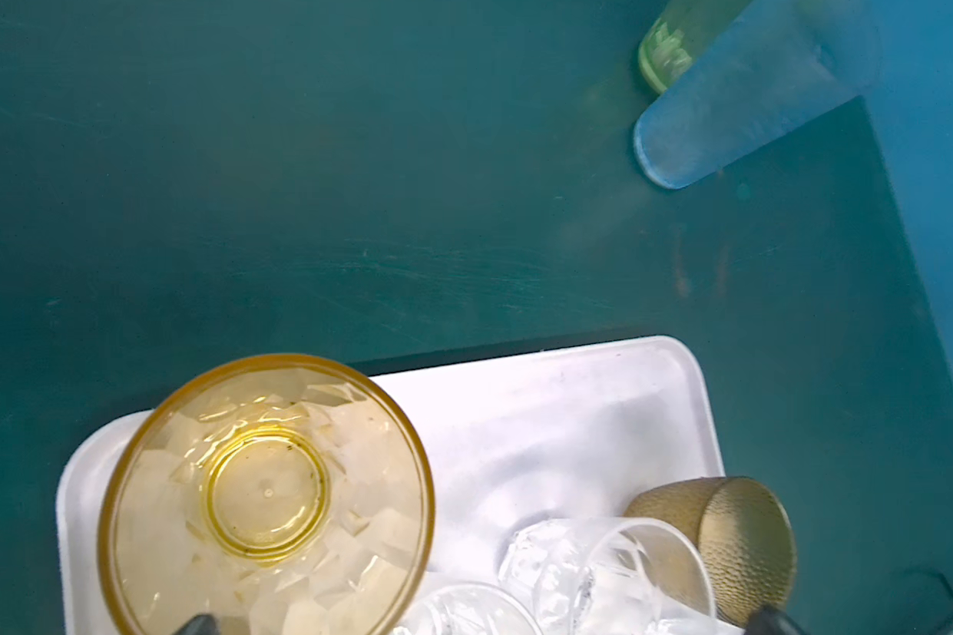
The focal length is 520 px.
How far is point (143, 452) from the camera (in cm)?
12.8
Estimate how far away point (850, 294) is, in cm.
49.0
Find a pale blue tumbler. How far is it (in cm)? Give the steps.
Location: (791, 61)
Opposite edges: (714, 41), (799, 126)
Size in pixels = √((799 − 714)² + (126 − 41)²) = 120 px
True size ≈ 7.3 cm
Distance = focal length × true size ÷ size in pixels = 520 × 7.3 ÷ 120 = 31.6 cm
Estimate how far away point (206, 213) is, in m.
0.271
